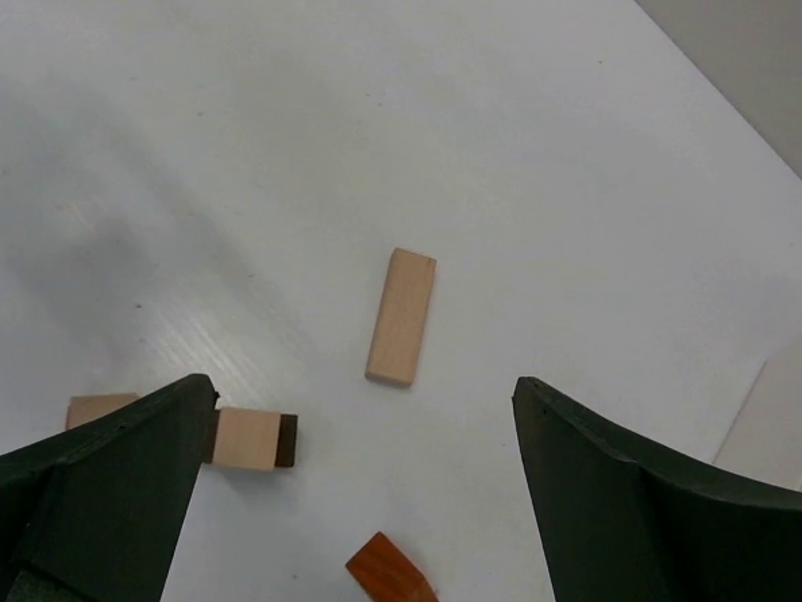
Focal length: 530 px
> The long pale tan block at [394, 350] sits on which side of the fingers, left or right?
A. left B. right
B.
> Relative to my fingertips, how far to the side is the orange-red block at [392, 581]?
1.2 cm right.
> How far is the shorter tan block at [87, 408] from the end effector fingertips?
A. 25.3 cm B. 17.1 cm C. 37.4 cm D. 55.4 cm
B.
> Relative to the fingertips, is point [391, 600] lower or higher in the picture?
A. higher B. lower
B.
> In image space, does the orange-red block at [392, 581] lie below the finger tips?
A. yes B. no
A.
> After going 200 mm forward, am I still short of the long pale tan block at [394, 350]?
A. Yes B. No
B.
